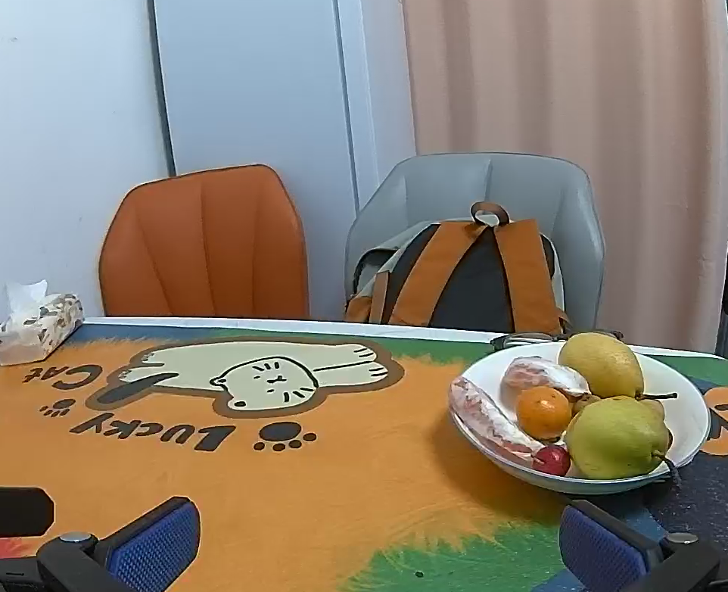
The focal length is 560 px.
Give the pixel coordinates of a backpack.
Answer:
(458, 280)

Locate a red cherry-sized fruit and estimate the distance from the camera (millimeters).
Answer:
[552,459], 357 millimeters

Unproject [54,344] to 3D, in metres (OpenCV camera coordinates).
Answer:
(-0.439, 0.056, 0.712)

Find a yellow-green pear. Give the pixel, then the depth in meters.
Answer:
(618, 438), 0.317 meters

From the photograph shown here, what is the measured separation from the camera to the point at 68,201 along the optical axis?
3.579 feet

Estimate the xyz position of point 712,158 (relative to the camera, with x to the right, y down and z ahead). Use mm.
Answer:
(974, -419, 1347)

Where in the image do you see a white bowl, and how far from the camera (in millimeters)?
(689, 415), 377 millimeters

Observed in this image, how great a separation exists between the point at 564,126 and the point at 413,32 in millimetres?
513

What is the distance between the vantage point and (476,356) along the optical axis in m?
0.580

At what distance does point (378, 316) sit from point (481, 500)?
21.37 inches

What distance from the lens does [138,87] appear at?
4.151 ft

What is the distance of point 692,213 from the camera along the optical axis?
1423 mm

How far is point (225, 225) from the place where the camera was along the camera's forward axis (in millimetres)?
1259

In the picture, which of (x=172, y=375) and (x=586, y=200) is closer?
(x=172, y=375)

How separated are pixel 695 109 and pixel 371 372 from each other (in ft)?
4.416

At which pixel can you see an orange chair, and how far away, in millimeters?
[204,245], 1270 millimeters

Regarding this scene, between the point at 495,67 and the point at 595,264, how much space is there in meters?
0.896

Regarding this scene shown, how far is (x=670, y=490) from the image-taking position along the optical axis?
34.7cm

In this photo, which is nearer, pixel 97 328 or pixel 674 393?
pixel 674 393

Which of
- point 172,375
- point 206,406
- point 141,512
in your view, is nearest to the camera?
point 141,512

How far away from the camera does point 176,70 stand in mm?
1282

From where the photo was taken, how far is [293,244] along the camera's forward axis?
1.207 m

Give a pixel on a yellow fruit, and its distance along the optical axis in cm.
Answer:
[602,364], 42.5 cm
